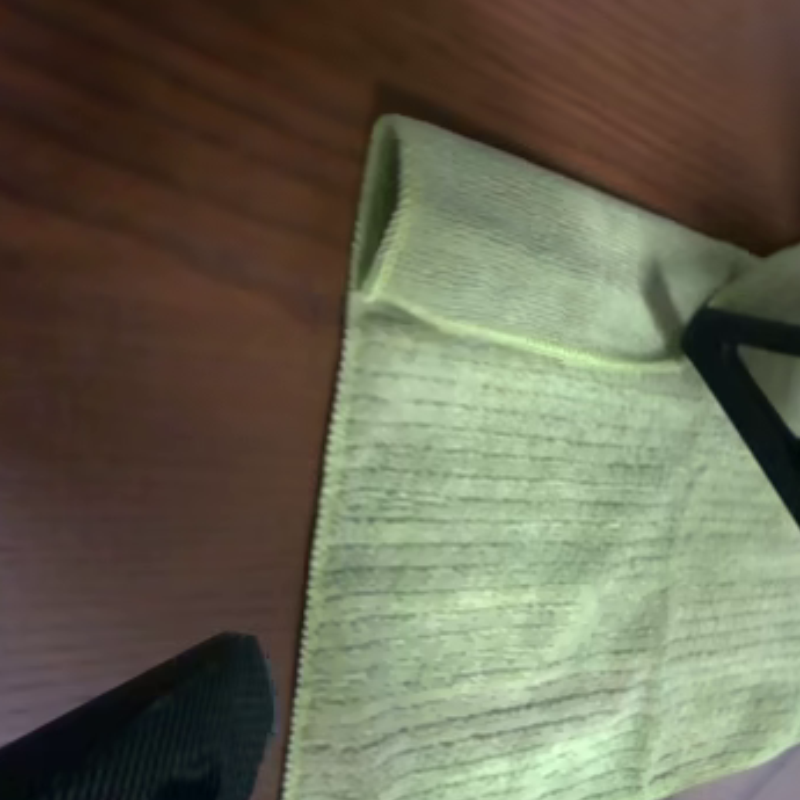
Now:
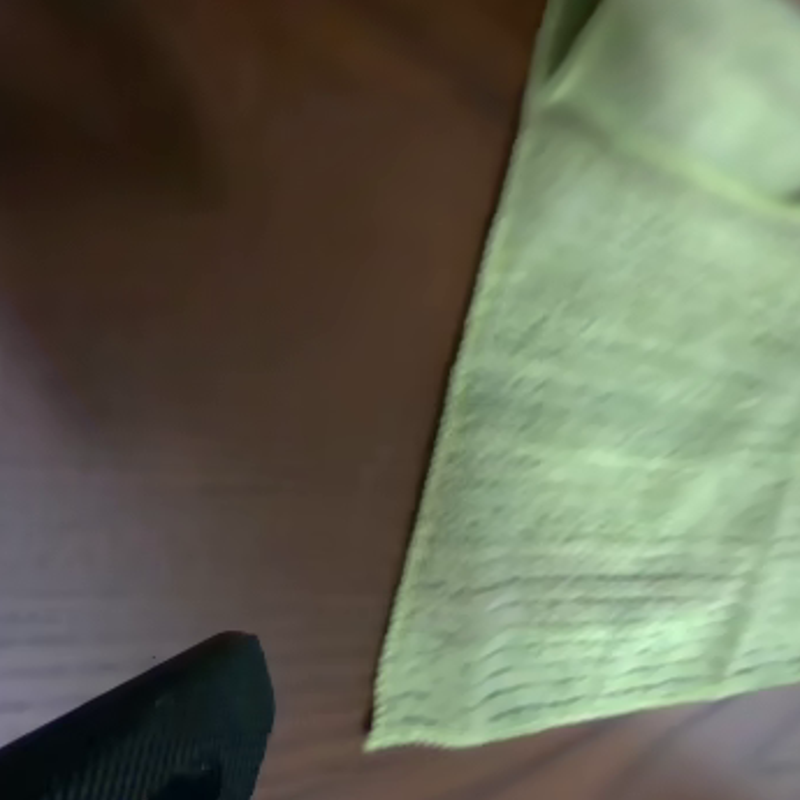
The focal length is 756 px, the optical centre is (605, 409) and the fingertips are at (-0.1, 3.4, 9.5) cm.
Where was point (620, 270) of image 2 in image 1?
[462, 433]
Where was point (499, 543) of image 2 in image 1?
[380, 699]
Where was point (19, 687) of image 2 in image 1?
out of view
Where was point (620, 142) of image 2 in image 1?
[440, 326]
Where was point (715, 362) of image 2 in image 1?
[573, 495]
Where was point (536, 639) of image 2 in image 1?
[435, 783]
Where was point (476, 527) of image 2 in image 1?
[354, 687]
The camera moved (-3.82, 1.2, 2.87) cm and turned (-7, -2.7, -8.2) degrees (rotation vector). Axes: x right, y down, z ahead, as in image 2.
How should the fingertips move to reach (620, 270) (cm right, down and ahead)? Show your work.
Match in image 1: (462, 433)
Lens distortion: small
Corrected for the turn = (462, 433) rotated by (7, 2.7, 8.2) degrees = (503, 323)
Disparity in x = 503 − 620 = -117 px
Pixels from centre = 503 − 605 = -102 px
Depth = (focal length × move right − pixels from centre × move ahead) ÷ disparity = (756 × (-3.82) − (-102) × 2.87) ÷ (-117) = (-2887.92 − (-292.74)) ÷ (-117) = -2595.18 ÷ (-117) = 22.2 cm
Right of the camera = (x − centre x) × depth ÷ focal length = (620 − 605) × 22.2 ÷ 756 = 0.4 cm
Down from the camera = (y − centre y) × depth ÷ focal length = (270 − 409) × 22.2 ÷ 756 = -4.1 cm
Offset = (right, down, depth) − fingertips = (0.4, -4.1, 22.2) − (-0.1, 3.4, 9.5) = (0.5, -7.5, 12.7) cm
Between the fingers? no
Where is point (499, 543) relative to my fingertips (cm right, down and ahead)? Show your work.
Match in image 1: (380, 699)
Lens distortion: small
Corrected for the turn = (380, 699) rotated by (7, 2.7, 8.2) degrees = (395, 564)
Disparity in x = 395 − 499 = -104 px
Pixels from centre = 395 − 605 = -210 px
Depth = (focal length × move right − pixels from centre × move ahead) ÷ disparity = (756 × (-3.82) − (-210) × 2.87) ÷ (-104) = (-2887.92 − (-602.7)) ÷ (-104) = -2285.22 ÷ (-104) = 22.0 cm
Right of the camera = (x − centre x) × depth ÷ focal length = (499 − 605) × 22.0 ÷ 756 = -3.1 cm
Down from the camera = (y − centre y) × depth ÷ focal length = (543 − 409) × 22.0 ÷ 756 = 3.9 cm
Offset = (right, down, depth) − fingertips = (-3.1, 3.9, 22.0) − (-0.1, 3.4, 9.5) = (-3.0, 0.5, 12.5) cm
Between the fingers? no
